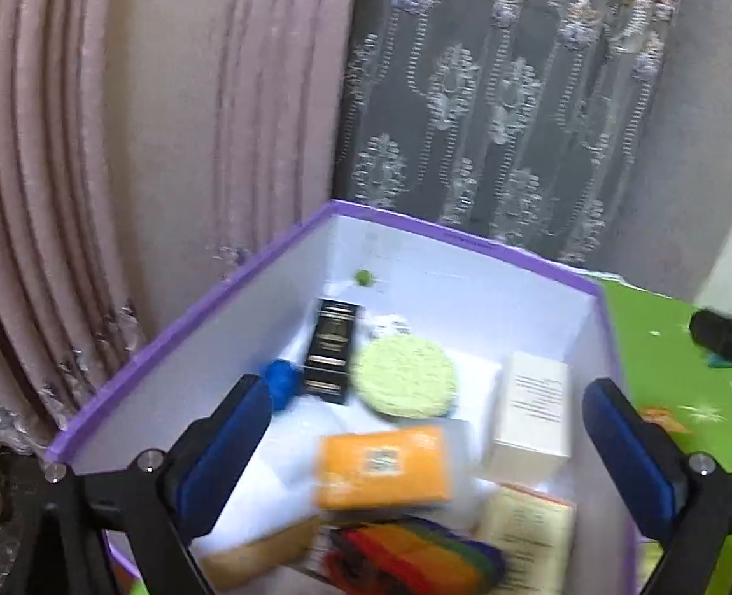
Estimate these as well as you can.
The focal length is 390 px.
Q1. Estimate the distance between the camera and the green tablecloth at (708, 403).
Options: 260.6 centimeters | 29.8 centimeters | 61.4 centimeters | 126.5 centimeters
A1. 29.8 centimeters

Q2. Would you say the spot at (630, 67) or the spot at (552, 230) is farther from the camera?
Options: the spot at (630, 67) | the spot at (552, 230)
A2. the spot at (552, 230)

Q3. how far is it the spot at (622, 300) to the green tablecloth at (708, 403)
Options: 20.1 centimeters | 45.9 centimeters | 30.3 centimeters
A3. 20.1 centimeters

